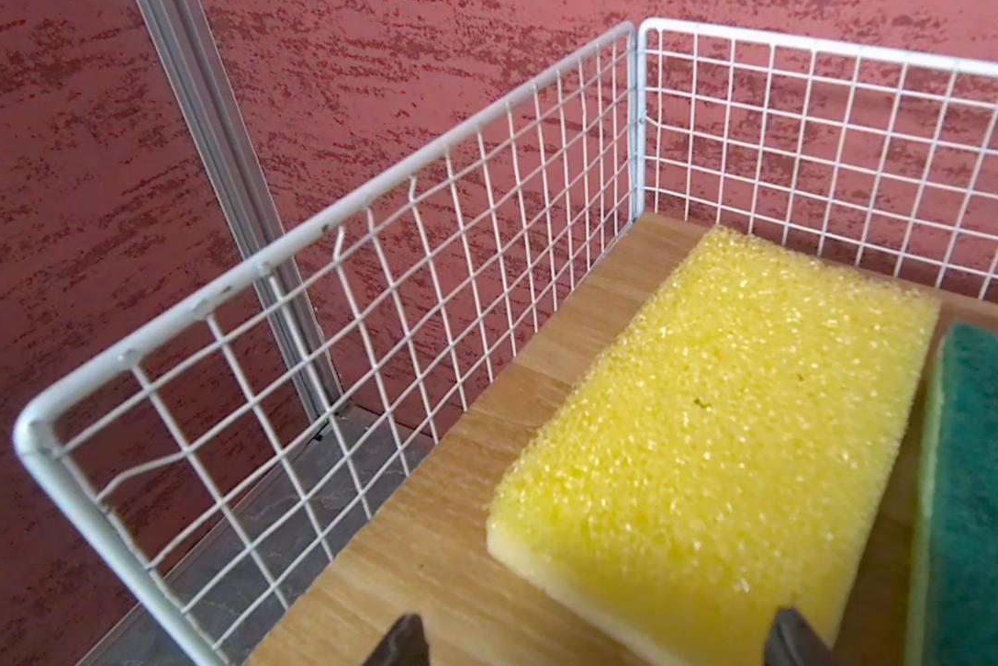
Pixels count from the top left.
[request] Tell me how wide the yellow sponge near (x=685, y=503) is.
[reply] Around 6.8 centimetres.
